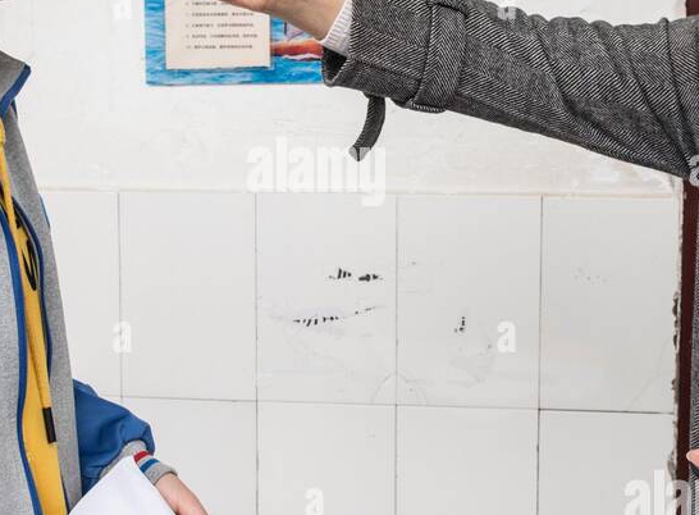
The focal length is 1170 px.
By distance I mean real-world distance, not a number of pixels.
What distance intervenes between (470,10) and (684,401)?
1069mm

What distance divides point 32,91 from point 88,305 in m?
0.42

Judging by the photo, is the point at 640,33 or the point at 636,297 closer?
the point at 640,33

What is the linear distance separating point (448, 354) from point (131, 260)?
24.3 inches

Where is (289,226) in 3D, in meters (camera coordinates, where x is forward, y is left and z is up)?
(2.16, 0.11, 0.06)

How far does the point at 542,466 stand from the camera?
2.16m

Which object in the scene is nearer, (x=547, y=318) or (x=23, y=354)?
(x=23, y=354)

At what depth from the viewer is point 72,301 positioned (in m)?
2.24

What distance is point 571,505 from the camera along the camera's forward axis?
7.10ft

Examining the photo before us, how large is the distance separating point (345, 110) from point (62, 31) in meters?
0.55

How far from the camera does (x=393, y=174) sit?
215 centimetres

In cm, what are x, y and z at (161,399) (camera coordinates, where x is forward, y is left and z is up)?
(223, 36, -27)

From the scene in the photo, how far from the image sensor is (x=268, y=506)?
7.30 ft

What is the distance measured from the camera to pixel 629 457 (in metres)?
2.15

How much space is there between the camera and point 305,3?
1287mm

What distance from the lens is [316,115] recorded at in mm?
2154

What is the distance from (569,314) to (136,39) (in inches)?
37.2

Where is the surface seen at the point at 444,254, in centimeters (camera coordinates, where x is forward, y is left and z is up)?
(214, -17, 1)

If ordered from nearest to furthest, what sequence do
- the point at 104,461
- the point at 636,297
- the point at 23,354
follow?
the point at 23,354
the point at 104,461
the point at 636,297

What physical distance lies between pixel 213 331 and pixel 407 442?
42 cm

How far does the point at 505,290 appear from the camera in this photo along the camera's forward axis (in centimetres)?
213

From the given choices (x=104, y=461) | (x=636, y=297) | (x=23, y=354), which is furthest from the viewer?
(x=636, y=297)

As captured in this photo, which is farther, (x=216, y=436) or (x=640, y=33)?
(x=216, y=436)
